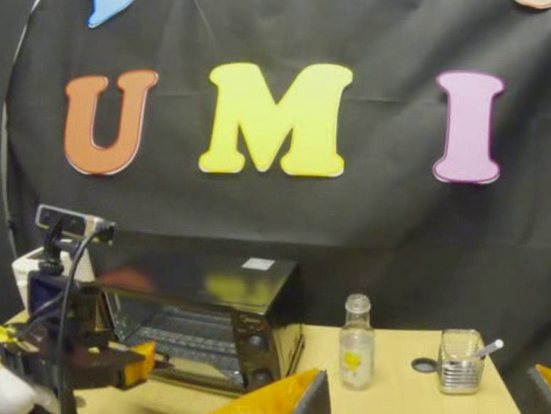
Q1. Please tell me the depth of the spot at (168,374) as seen from the camera. Answer in inches.
A1. 24.4 inches.

Q2. Please tell me the depth of the spot at (187,231) as seen from the camera. Answer in inches.
A2. 38.7 inches.

Q3. Please tell me the depth of the spot at (252,273) as seen from the camera. Answer in inches.
A3. 26.6 inches.

Q4. Please tell me the depth of the spot at (434,225) as seen from the camera. Answer in inches.
A4. 32.7 inches.

Q5. Please tell me the depth of the spot at (263,46) as seen from the camera. Answer in inches.
A5. 35.3 inches.

Q6. Please tell me the depth of the spot at (456,91) as seen from the camera. Answer in inches.
A6. 30.8 inches.

Q7. Is the gap between the camera and the spot at (526,131) smaller than 70 inches?
A7. Yes.

Q8. How far apart are the spot at (456,91) and the spot at (187,231) in real space, point to point (inches)?
A8. 30.4 inches.

